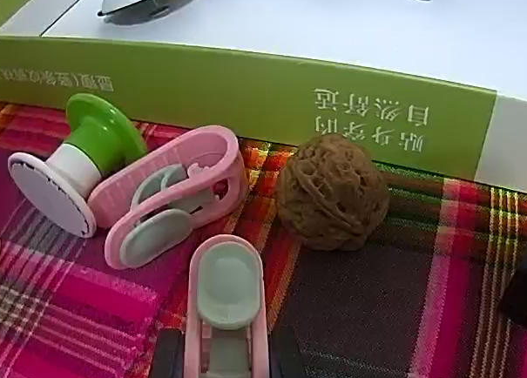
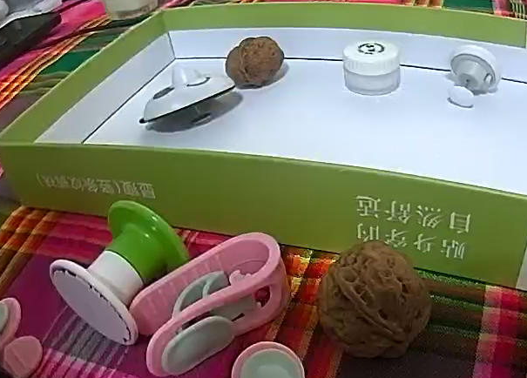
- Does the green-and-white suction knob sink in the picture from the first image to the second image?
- Yes.
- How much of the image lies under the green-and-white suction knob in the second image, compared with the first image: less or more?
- Less.
